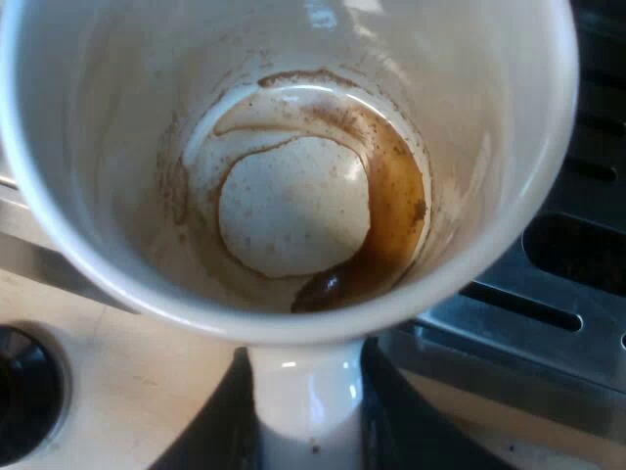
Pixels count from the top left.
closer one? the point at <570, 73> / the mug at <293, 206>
point at <570, 73>
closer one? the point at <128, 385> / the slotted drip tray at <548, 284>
slotted drip tray at <548, 284>
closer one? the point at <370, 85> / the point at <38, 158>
point at <38, 158>
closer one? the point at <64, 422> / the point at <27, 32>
point at <27, 32>
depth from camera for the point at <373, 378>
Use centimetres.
9.6
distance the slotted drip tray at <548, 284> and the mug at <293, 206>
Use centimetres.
7.9
